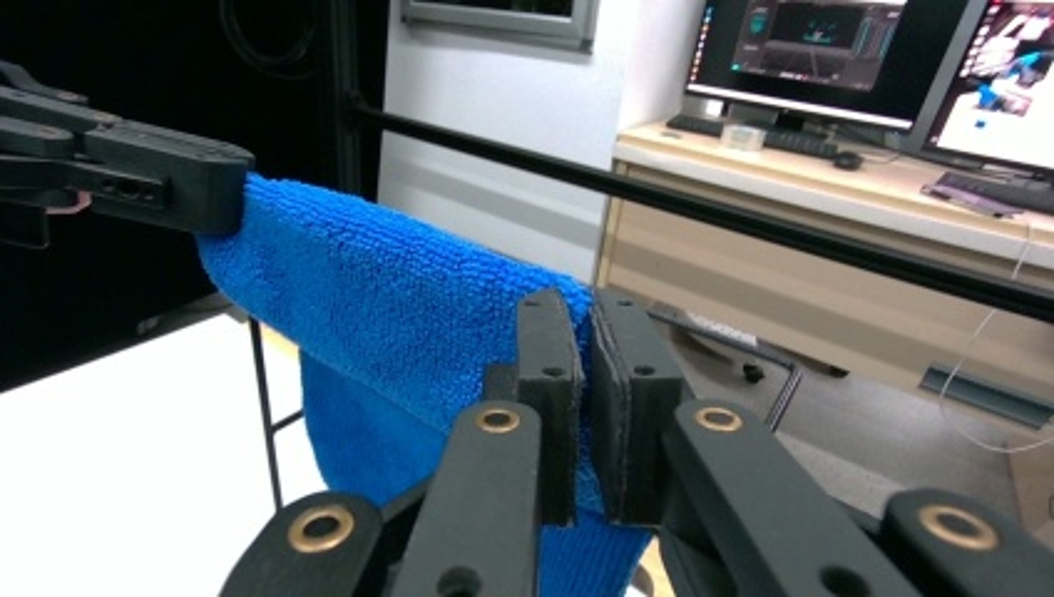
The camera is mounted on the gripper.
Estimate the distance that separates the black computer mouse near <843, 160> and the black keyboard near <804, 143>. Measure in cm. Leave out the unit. 15.3
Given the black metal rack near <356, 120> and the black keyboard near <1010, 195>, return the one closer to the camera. black keyboard
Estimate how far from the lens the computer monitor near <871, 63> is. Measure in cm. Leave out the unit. 135.9
